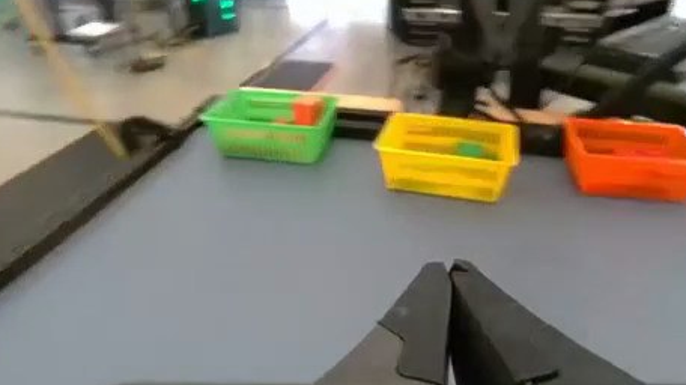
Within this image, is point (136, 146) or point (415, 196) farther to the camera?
point (136, 146)

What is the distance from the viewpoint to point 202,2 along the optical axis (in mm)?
4621

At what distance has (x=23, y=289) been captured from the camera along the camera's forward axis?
44.0cm

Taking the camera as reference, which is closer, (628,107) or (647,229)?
(647,229)

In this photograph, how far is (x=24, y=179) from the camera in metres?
2.47

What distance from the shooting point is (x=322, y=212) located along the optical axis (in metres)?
0.53

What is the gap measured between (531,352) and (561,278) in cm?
40.1

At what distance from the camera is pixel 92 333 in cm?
39.2

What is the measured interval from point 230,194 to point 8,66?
4386 millimetres

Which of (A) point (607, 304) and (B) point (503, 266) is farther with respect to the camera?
(B) point (503, 266)

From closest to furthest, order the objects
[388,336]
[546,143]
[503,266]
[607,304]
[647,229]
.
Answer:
1. [388,336]
2. [607,304]
3. [503,266]
4. [647,229]
5. [546,143]

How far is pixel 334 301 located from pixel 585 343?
8.01 inches

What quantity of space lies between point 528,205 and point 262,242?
29.2cm

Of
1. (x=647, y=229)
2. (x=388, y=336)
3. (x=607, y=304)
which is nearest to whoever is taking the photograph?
(x=388, y=336)

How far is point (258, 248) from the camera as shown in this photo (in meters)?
0.48

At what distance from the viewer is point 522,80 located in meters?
0.82

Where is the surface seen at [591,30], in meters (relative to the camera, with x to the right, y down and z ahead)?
(0.223, -0.146, 0.417)

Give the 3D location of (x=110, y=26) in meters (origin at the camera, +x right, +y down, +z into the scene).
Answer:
(-1.992, -1.436, 4.498)

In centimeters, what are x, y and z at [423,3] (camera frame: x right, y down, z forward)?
(7.4, -17.2, 44.4)

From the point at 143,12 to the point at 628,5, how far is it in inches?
182.99

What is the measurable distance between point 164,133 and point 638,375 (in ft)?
1.96

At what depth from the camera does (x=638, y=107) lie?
0.66 meters

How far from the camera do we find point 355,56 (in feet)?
13.27
